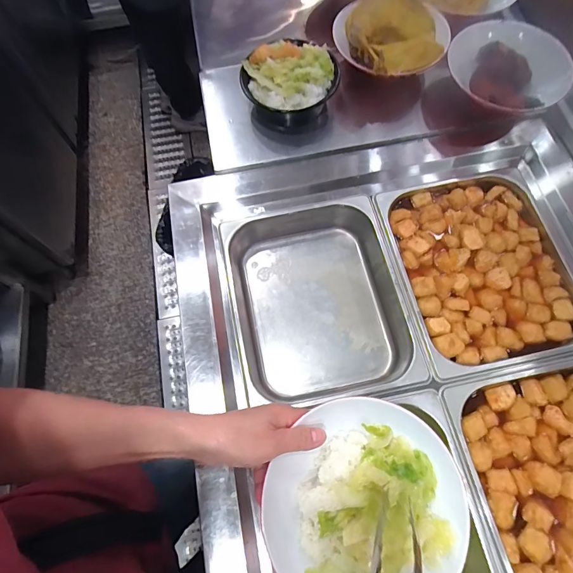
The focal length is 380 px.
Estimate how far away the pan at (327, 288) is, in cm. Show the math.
Endpoints: (299, 209), (335, 396)
Actual span ≈ 30.4 cm
Span in the image = √((335 - 299)² + (396 - 209)²) = 190 px
Depth = focal length · actual span / span in the image = 380 · 30.4 / 190 = 60.8 cm
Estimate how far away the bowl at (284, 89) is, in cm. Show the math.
Endpoints: (239, 80), (340, 80)
Actual span ≈ 17.3 cm
Span in the image = 340 - 239 = 101 px
Depth = focal length · actual span / span in the image = 380 · 17.3 / 101 = 65.1 cm
